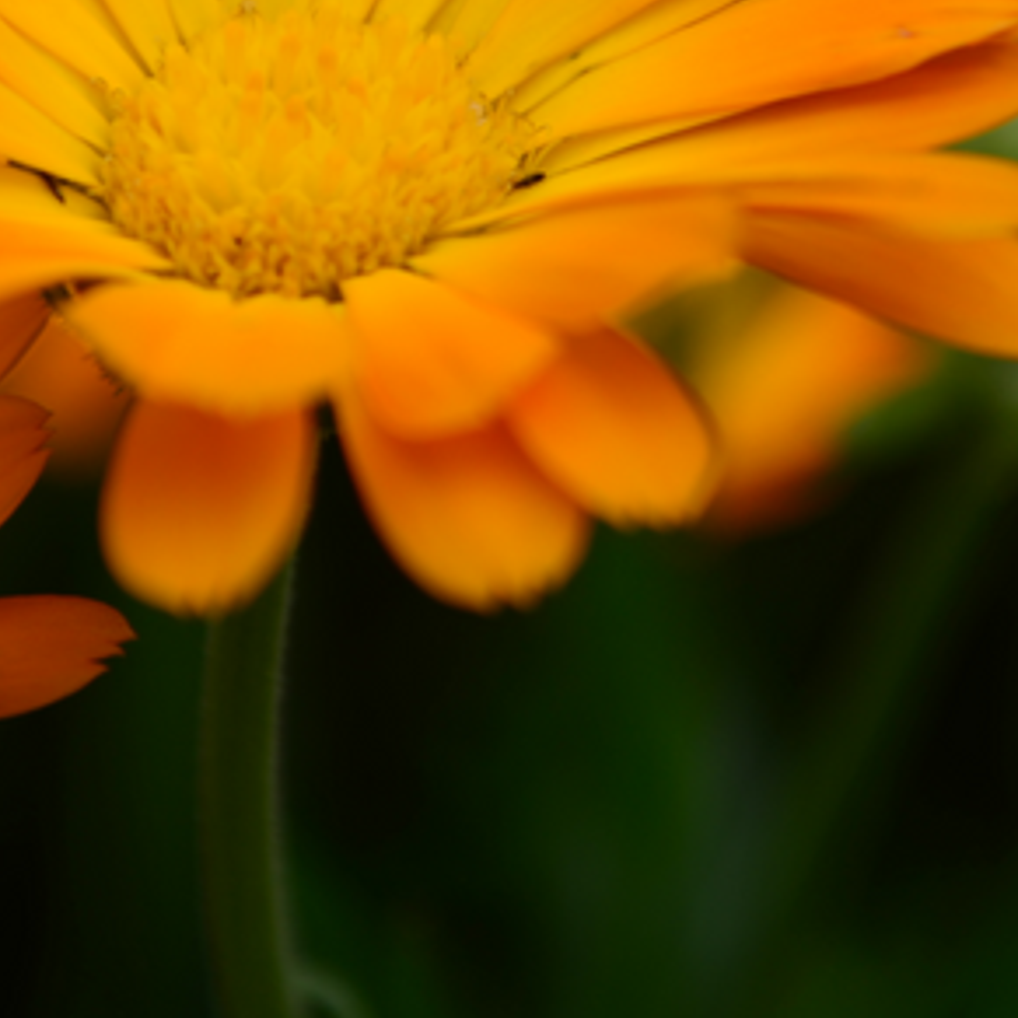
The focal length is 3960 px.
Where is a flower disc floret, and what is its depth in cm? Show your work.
Pixel: (306, 152)
Endpoints: (103, 173), (526, 131)
Size in the image = sqrt((526 - 103)^2 + (173 - 131)^2) = 425 px
True size: about 1.7 cm
Distance = focal length * true size / size in the image = 3960 * 1.7 / 425 = 15.8 cm
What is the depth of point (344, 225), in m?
0.156
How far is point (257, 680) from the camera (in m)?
0.138
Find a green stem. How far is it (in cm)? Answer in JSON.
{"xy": [257, 890], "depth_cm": 14.0}
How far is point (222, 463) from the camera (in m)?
0.129
